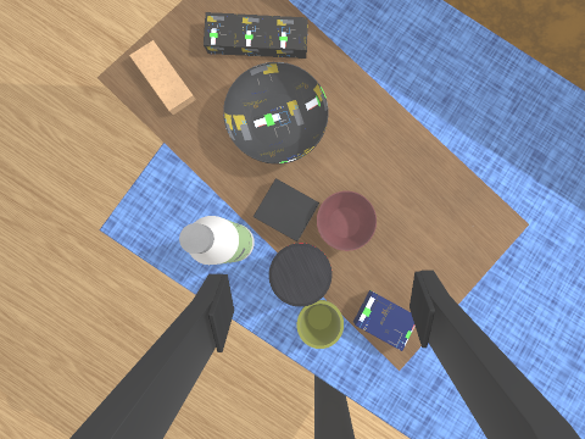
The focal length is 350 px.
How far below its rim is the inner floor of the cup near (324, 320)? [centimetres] About 5.0 cm
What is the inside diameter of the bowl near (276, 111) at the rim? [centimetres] About 14.6 cm
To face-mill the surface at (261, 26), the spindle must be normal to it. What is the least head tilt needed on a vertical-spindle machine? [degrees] About 0 degrees
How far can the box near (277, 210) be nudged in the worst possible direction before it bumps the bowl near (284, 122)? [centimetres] About 2.0 cm
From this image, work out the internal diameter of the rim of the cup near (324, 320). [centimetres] About 5.3 cm
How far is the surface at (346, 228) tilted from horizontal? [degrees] About 0 degrees
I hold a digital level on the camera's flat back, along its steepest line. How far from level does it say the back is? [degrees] About 6 degrees
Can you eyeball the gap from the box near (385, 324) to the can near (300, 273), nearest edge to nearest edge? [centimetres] About 6.3 cm
